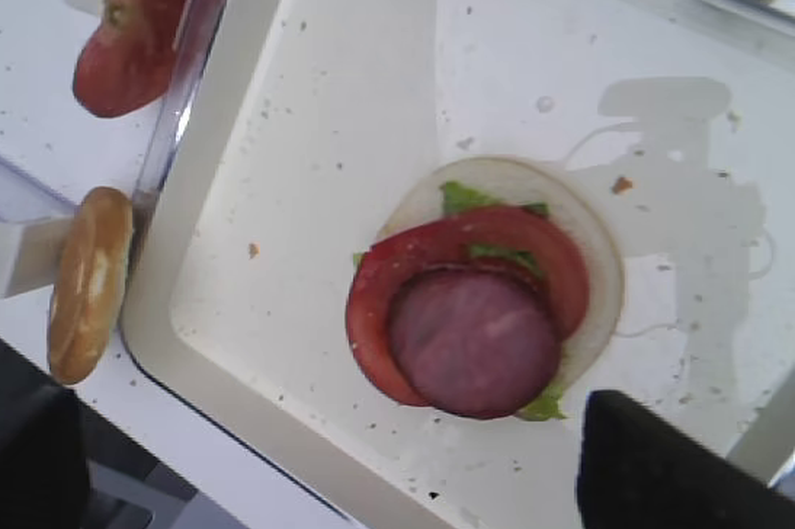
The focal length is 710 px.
1. how much to nudge the hand left or right for the meat patty seen at (473, 342)
I need it in inches.
1.9 to the right
2. How much reach is still needed along the approach axis to get level with the meat patty seen at (473, 342) (inches)? Number only.
4.7
